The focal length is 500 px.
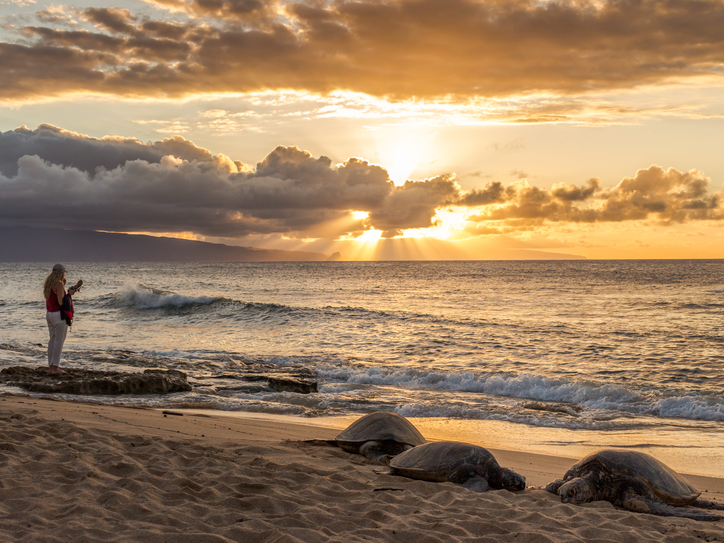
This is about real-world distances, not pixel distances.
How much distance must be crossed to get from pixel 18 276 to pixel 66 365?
68445 mm

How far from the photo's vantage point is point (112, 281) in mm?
56123

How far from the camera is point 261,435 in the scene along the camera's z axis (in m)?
7.26

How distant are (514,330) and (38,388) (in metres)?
16.6

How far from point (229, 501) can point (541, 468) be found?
4.01 metres

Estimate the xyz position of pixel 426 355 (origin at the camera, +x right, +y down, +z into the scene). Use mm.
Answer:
(2018, 2640, 15425)

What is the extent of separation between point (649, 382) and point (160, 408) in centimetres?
1086

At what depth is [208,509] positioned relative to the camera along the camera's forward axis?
4.13 m

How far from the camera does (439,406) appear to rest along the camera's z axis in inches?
387

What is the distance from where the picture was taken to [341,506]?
437cm

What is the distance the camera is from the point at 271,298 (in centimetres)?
3723

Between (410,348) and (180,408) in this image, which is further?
(410,348)

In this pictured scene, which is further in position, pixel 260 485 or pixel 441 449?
pixel 441 449

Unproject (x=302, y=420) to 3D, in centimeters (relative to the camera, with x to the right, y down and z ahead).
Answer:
(-104, 263, 875)

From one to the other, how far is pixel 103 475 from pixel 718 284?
6435cm

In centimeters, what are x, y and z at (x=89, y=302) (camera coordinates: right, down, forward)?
(-1767, 203, 3257)

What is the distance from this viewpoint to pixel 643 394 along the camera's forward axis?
10.7m

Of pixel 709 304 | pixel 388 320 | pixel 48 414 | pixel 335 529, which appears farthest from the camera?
pixel 709 304

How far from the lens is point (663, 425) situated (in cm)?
896

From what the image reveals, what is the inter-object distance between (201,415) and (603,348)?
43.7 feet

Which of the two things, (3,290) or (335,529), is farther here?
(3,290)

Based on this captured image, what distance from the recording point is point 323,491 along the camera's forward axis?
474 cm

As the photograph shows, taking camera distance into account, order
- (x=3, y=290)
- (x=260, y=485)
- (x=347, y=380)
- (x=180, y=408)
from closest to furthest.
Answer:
(x=260, y=485) → (x=180, y=408) → (x=347, y=380) → (x=3, y=290)
